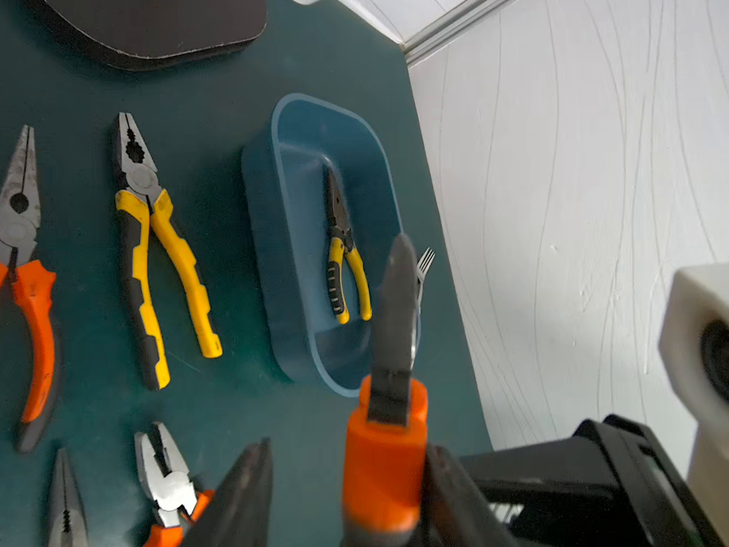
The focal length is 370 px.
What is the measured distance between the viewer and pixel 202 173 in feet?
0.98

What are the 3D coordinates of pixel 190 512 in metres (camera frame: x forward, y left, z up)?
(0.234, 0.110, -0.140)

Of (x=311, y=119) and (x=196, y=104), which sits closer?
(x=196, y=104)

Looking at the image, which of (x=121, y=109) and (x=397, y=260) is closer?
(x=397, y=260)

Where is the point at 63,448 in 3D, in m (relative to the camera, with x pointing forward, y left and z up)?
(0.198, 0.164, -0.089)

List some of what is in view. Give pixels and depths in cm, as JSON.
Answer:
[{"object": "blue storage box", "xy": [284, 236], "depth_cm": 28.1}]

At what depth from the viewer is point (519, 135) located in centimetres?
60.4

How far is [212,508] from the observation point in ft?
0.23

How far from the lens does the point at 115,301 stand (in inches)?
9.16

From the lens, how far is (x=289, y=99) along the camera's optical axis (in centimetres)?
29.9

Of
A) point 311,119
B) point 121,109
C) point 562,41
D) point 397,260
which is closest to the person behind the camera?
point 397,260

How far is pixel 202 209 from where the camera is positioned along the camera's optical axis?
293 mm

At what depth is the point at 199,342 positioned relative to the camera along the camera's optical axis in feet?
0.87

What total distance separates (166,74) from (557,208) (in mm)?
547

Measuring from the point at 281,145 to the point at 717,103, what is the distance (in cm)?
53.8

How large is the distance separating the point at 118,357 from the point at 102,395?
0.02m

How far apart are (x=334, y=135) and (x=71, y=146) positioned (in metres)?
0.23

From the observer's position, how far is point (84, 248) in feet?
0.73
